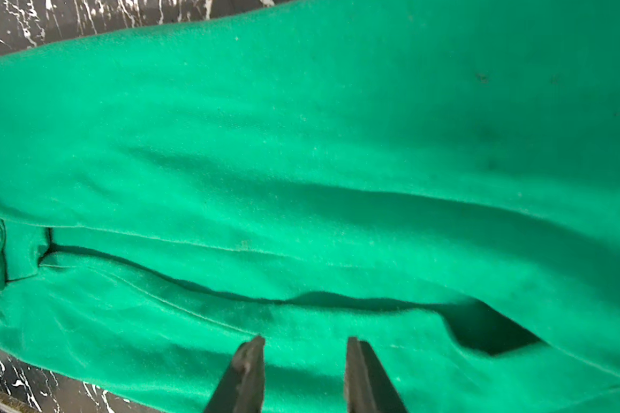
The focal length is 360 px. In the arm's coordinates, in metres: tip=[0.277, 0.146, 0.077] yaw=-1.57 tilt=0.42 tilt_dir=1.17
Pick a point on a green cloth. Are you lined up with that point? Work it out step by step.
Green cloth: at (500, 167)
Going straight down, the gripper lands at: (363, 245)
Gap right in the picture ≈ 0.046 m
Gap up in the picture ≈ 0.036 m
Picture right, in the arm's axes = (cos(yaw), sin(yaw)) = (cos(-1.57), sin(-1.57)) = (0.001, -1.000)
Picture up, in the arm's axes = (-sin(yaw), cos(yaw)) = (1.000, 0.001)
Move = gap right × picture right + gap up × picture up = 0.046 × (0.001, -1.000) + 0.036 × (1.000, 0.001) = (0.036, -0.046) m
New position = tip + move = (0.277, 0.146) + (0.036, -0.046) = (0.313, 0.100) m
Distance to move = √(0.036² + (-0.046)²) = 0.058 m
Lined up (within 0.02 m)? 0.058 ≥ 0.02, so no
